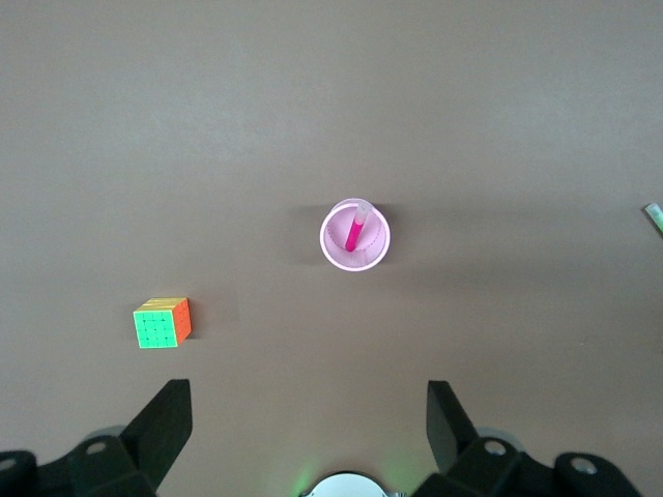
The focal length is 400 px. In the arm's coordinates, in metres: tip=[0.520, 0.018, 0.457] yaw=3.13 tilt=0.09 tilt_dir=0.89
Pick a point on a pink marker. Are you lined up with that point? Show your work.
Pink marker: at (365, 207)
Going straight down, the gripper lands at: (343, 247)
Gap right in the picture ≈ 0.031 m
Gap up in the picture ≈ 0.064 m
Picture right, in the arm's axes = (cos(yaw), sin(yaw)) = (cos(3.13), sin(3.13)) = (-1.000, 0.012)
Picture up, in the arm's axes = (-sin(yaw), cos(yaw)) = (-0.012, -1.000)
Move = gap right × picture right + gap up × picture up = 0.031 × (-1.000, 0.012) + 0.064 × (-0.012, -1.000) = (-0.032, -0.064) m
Goal = tip + move = (0.520, 0.018) + (-0.032, -0.064) = (0.488, -0.046) m
Length of the move = √((-0.032)² + (-0.064)²) = 0.072 m
Lined up (within 0.02 m)? 0.072 ≥ 0.02, so no
